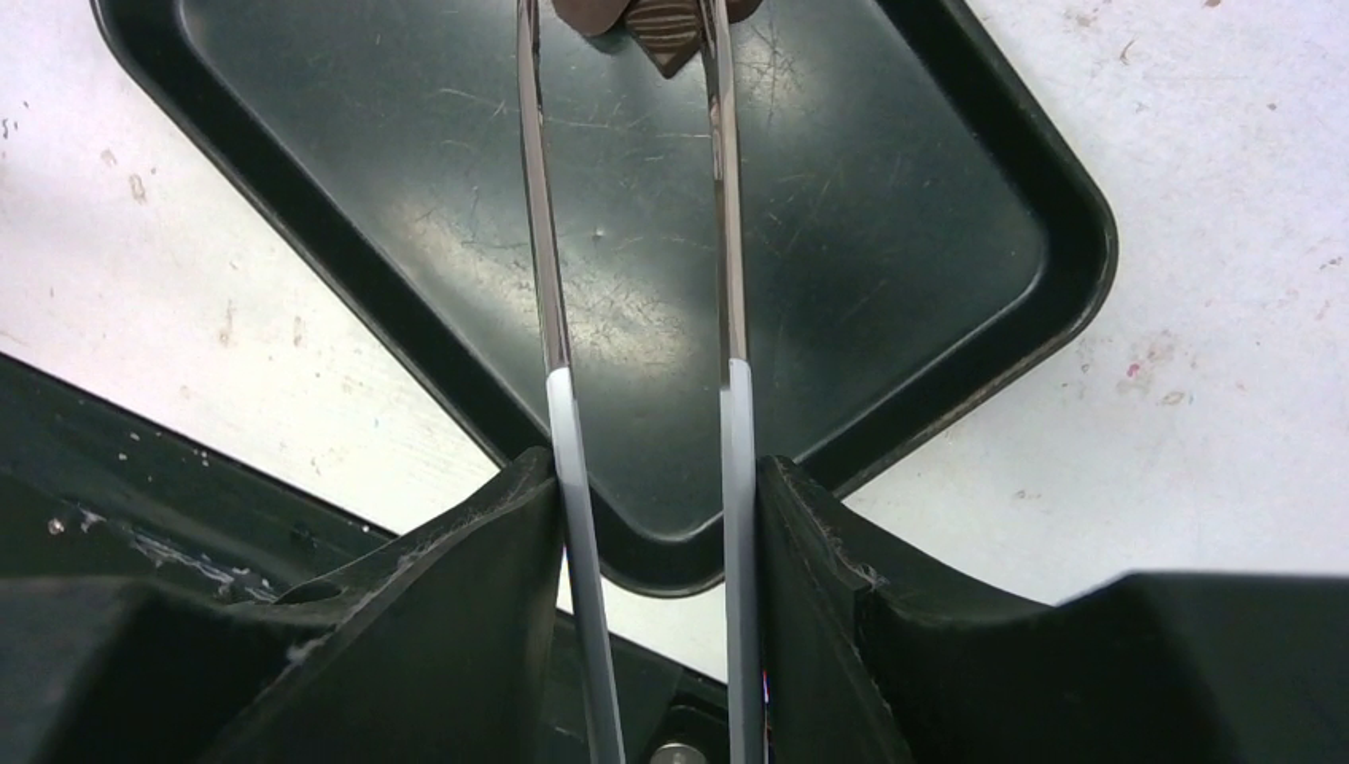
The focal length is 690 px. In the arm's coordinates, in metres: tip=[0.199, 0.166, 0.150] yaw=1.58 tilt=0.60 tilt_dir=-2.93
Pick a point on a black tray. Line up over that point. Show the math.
Black tray: at (929, 226)
Spot straight below the gripper: (707, 326)
Offset right in the picture ~ 0.085 m
Offset up in the picture ~ 0.042 m
Picture right, in the arm's axes = (cos(yaw), sin(yaw)) = (cos(1.58), sin(1.58)) = (-0.009, 1.000)
Picture up, in the arm's axes = (-sin(yaw), cos(yaw)) = (-1.000, -0.009)
Move = offset right * picture right + offset up * picture up = 0.085 * (-0.009, 1.000) + 0.042 * (-1.000, -0.009) = (-0.043, 0.085) m
Goal = tip + move = (0.199, 0.166) + (-0.043, 0.085) = (0.156, 0.251) m
Length of the move = sqrt((-0.043)**2 + 0.085**2) = 0.095 m
Already lined up (within 0.02 m)? 0.095 >= 0.02, so no
